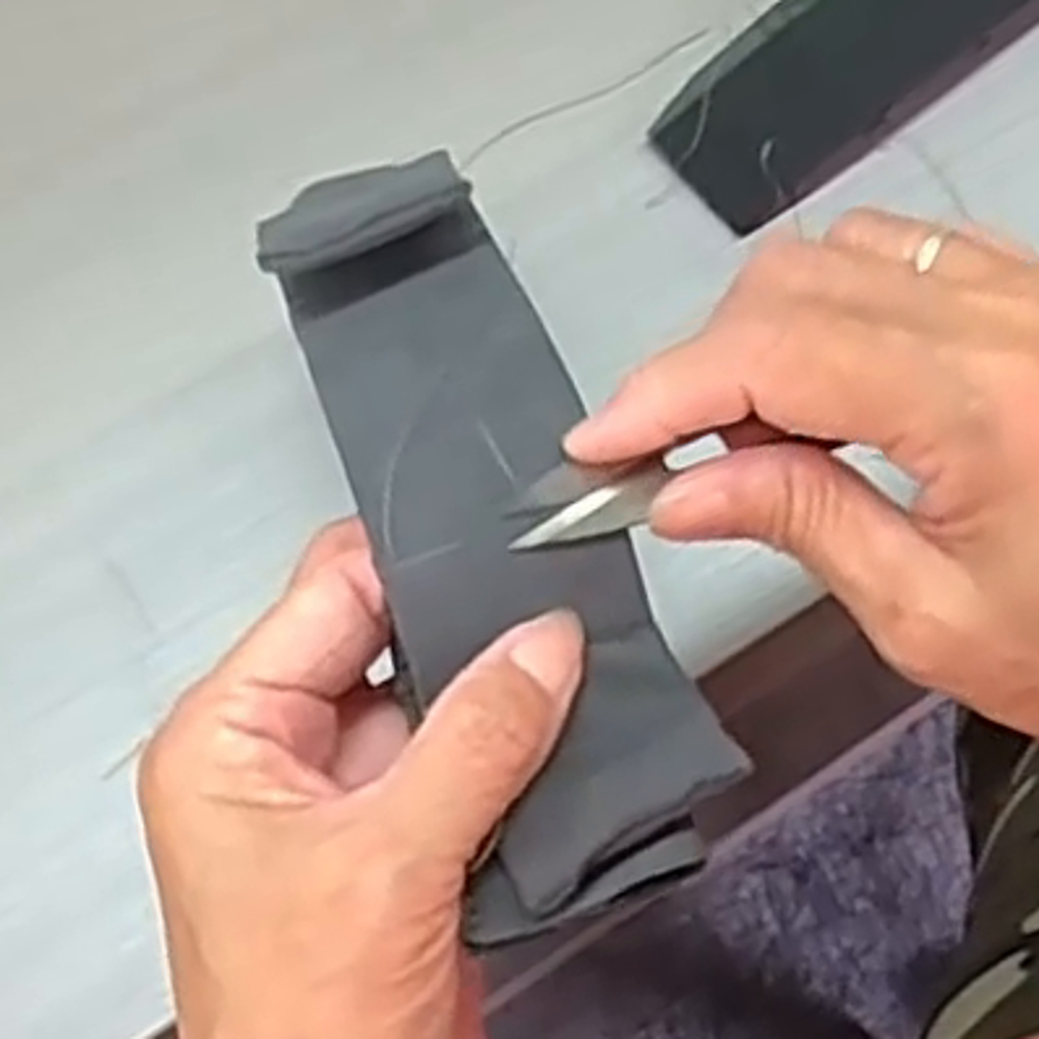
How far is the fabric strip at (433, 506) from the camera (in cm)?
28.0
